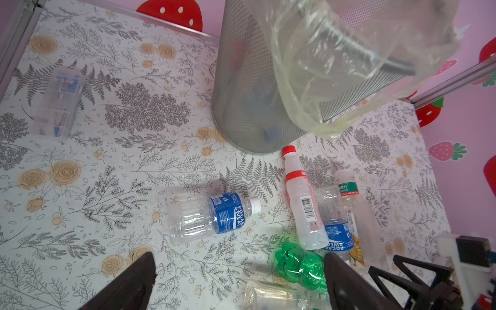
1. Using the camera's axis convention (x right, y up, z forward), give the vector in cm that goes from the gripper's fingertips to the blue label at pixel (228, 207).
(-2.1, -1.8, 19.5)
